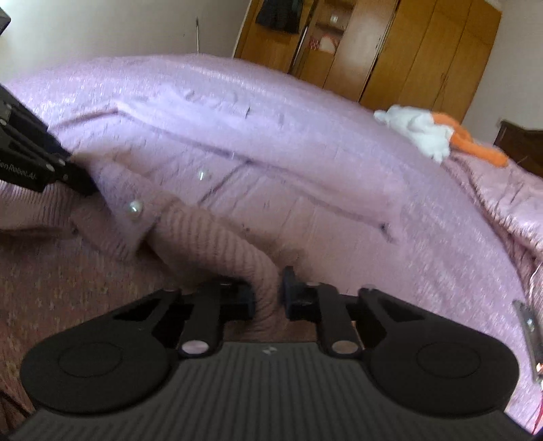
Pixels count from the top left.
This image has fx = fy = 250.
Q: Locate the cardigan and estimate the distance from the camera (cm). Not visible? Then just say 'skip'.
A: (x=288, y=176), 31 centimeters
